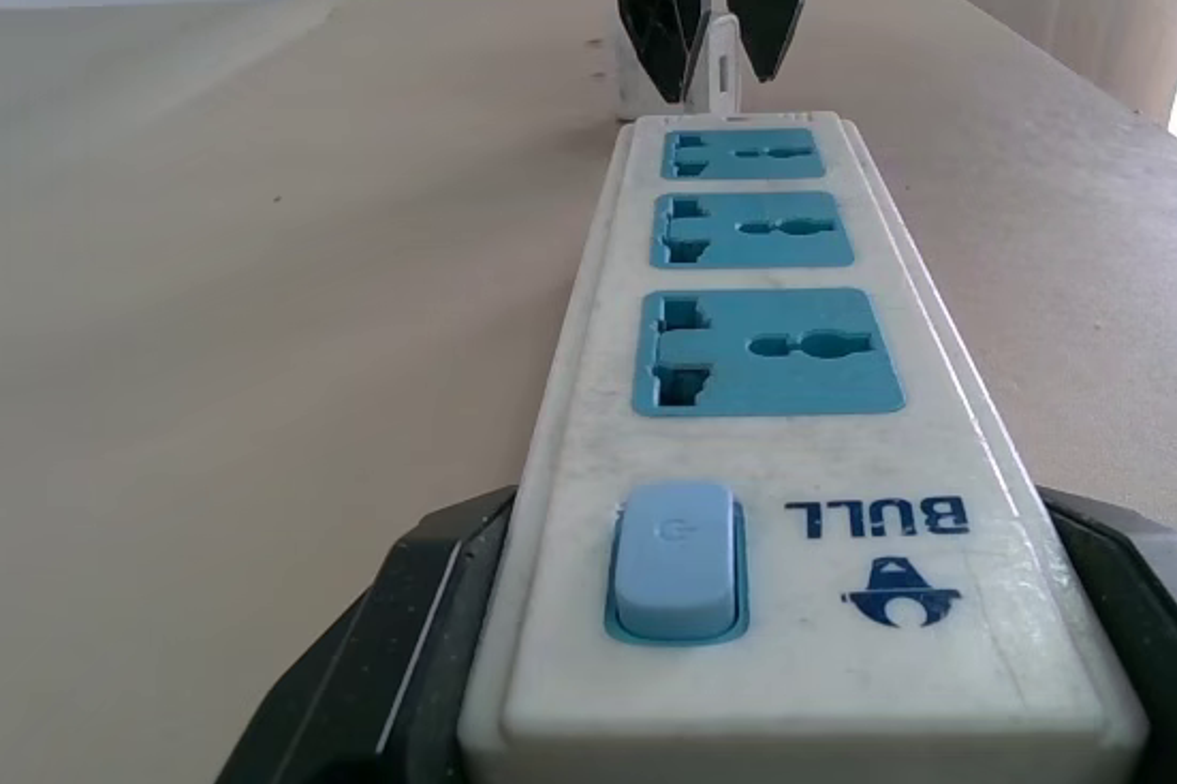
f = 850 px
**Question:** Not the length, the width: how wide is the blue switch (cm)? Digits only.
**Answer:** 1.1

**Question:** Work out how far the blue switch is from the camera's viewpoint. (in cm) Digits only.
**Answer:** 7.4

